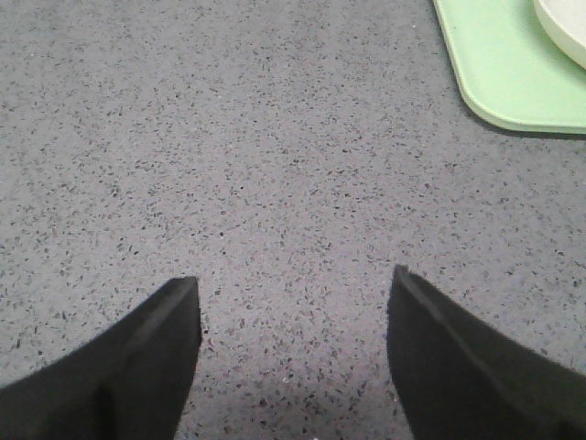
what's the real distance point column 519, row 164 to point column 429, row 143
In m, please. 0.055 m.
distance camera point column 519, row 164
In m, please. 0.280 m.
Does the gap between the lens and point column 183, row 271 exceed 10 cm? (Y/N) Y.
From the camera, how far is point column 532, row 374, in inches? 2.8 in.
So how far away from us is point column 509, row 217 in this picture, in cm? 25.6 cm.
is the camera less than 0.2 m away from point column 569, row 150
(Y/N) N.
